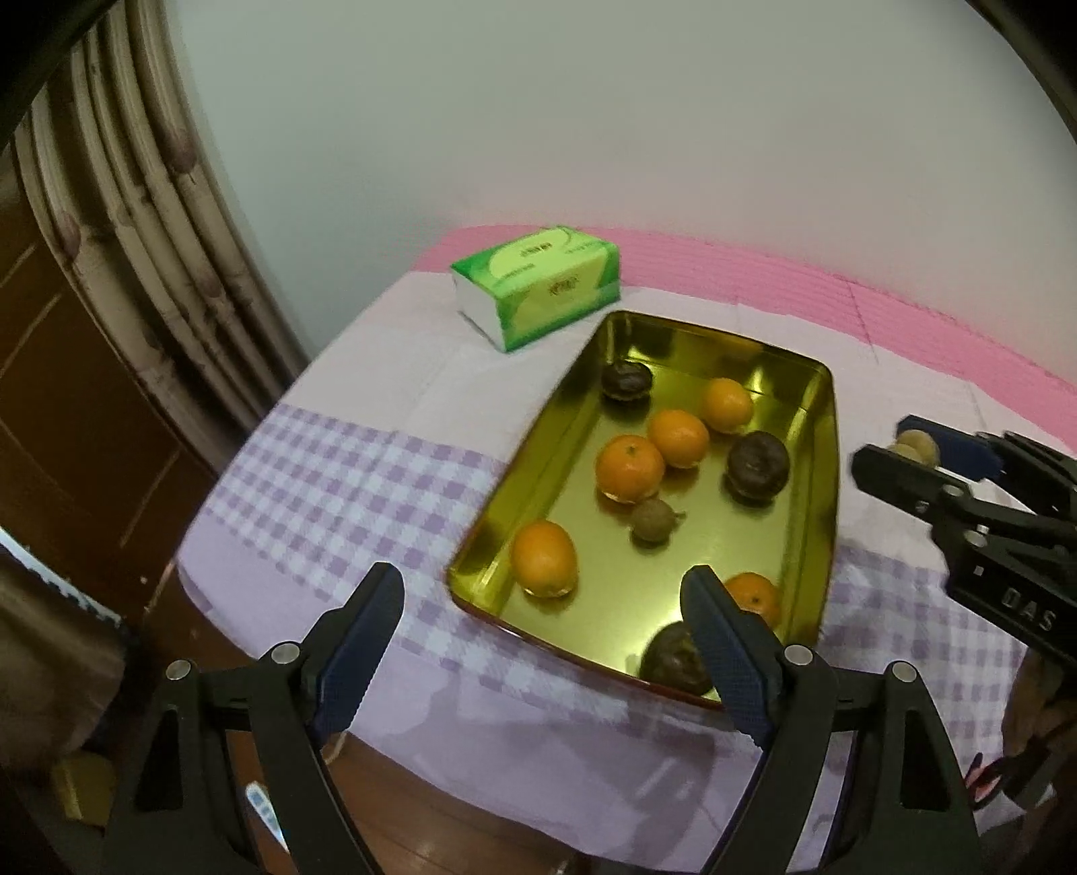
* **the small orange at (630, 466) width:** 39 mm
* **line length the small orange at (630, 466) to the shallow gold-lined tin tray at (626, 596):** 73 mm
